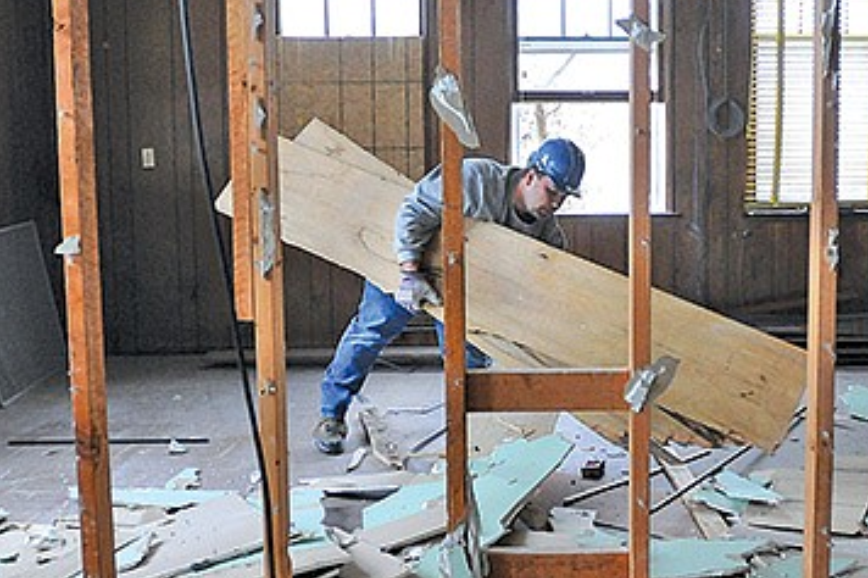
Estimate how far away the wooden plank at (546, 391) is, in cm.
246.7
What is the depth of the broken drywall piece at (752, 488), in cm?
379.9
